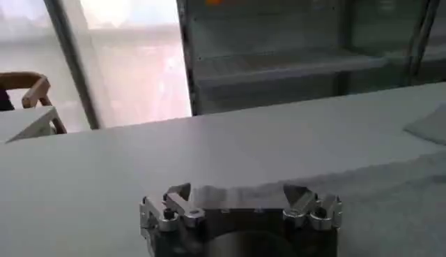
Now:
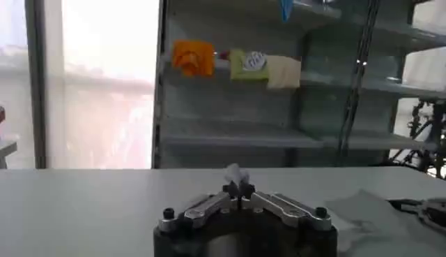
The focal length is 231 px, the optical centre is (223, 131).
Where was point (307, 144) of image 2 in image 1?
[365, 64]
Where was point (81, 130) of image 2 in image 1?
[120, 86]
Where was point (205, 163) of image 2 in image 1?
[246, 102]
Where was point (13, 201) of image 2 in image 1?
[55, 169]
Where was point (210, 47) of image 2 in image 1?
out of view
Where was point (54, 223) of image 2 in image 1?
[93, 190]
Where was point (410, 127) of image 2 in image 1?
out of view
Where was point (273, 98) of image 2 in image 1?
[318, 14]
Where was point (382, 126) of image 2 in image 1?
out of view
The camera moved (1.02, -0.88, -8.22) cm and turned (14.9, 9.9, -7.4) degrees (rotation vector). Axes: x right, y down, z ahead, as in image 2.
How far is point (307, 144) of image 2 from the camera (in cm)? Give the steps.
Match in image 1: (365, 64)
Lens distortion: small
With the camera's turn undone = (365, 64) rotated by (-14.9, -9.9, 7.4) degrees = (314, 143)
Parallax in x = 314 − 307 = 7 px, too small to triangulate
Estimated depth ≈ 126.2 cm
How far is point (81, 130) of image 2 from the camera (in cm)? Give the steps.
Match in image 1: (120, 86)
Lens distortion: small
With the camera's turn undone = (120, 86) rotated by (-14.9, -9.9, 7.4) degrees = (74, 129)
Parallax in x = 74 − 81 = -7 px, too small to triangulate
Estimated depth ≈ 146.7 cm
